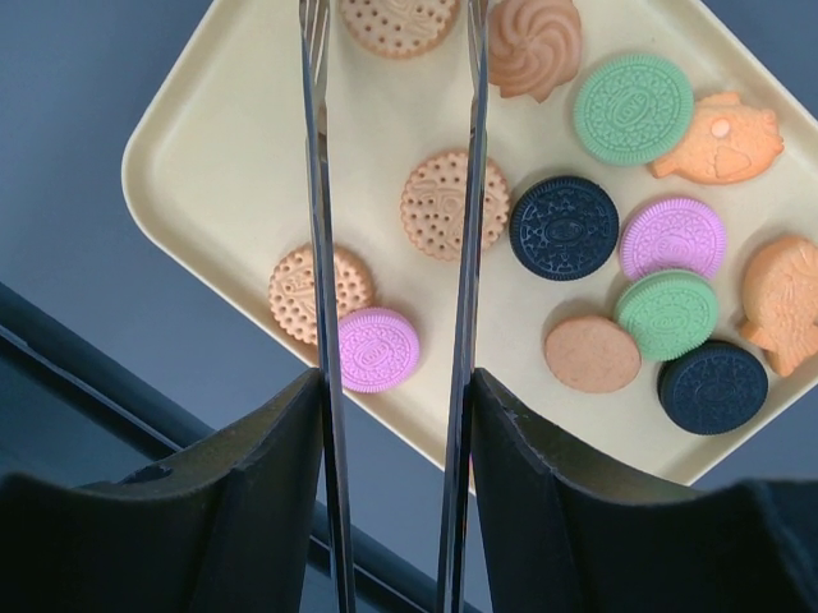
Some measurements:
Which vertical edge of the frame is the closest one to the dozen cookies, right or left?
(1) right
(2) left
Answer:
1
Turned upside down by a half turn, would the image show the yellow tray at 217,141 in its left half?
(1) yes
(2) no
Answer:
2
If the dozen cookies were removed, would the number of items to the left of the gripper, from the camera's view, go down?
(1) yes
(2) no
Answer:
2
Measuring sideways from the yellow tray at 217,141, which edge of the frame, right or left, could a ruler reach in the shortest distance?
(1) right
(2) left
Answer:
2
